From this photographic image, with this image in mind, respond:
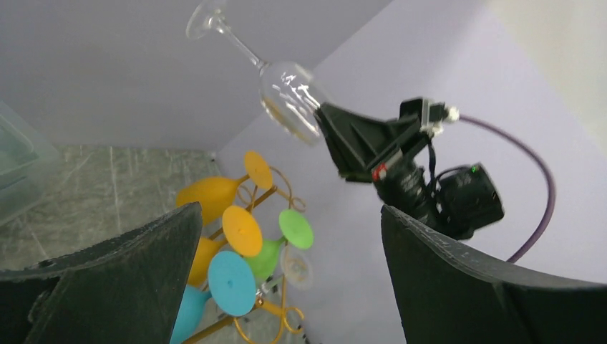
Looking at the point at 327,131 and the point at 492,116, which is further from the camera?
the point at 492,116

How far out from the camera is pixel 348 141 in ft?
1.09

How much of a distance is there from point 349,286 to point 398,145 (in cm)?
65.2

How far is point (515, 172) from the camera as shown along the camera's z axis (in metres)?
0.74

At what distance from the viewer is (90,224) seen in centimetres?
60.6

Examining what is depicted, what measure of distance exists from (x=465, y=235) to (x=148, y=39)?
0.60 metres

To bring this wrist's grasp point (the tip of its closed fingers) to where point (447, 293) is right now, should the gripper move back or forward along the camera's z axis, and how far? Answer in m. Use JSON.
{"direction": "back", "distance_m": 0.069}

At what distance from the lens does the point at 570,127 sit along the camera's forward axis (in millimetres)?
695

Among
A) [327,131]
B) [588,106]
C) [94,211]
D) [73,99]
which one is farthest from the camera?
[588,106]

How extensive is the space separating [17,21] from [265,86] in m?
0.38

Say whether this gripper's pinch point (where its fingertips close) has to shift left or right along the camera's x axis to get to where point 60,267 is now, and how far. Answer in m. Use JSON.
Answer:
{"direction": "left", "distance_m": 0.051}

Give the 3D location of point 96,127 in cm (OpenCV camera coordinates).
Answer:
(-45.0, -10.2, 67.0)

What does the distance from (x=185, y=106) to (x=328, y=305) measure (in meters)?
0.69

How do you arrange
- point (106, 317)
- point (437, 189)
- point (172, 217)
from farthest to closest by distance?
1. point (437, 189)
2. point (172, 217)
3. point (106, 317)

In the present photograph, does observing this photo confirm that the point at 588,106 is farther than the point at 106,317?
Yes

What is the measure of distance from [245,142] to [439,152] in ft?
1.97

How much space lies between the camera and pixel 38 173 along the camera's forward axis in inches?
16.74

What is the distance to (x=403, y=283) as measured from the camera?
11.5cm

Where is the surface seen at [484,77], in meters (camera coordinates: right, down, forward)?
(0.445, -0.237, 0.749)

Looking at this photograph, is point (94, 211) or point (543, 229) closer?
point (94, 211)

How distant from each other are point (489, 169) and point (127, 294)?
84.7 cm

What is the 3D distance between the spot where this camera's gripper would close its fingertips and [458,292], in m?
0.09

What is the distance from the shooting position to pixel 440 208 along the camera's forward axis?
1.208ft

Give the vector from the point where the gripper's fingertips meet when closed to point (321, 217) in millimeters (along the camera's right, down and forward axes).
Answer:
(63, 112, 772)

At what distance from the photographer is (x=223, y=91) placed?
2.647 ft

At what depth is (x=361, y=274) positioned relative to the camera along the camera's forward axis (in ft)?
2.86

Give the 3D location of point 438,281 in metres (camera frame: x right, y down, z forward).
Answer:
(0.038, 0.030, 0.086)
